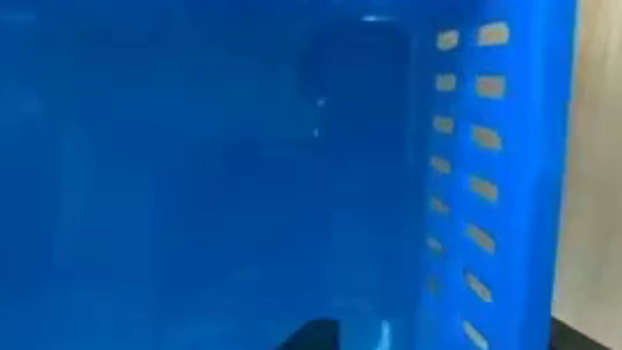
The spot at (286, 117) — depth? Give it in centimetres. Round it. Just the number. 14
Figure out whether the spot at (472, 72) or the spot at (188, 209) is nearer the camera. spot at (472, 72)
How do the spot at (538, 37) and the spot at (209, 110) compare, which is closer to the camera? spot at (538, 37)
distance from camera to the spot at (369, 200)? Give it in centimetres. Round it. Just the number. 14
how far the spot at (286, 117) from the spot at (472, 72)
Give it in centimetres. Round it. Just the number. 4
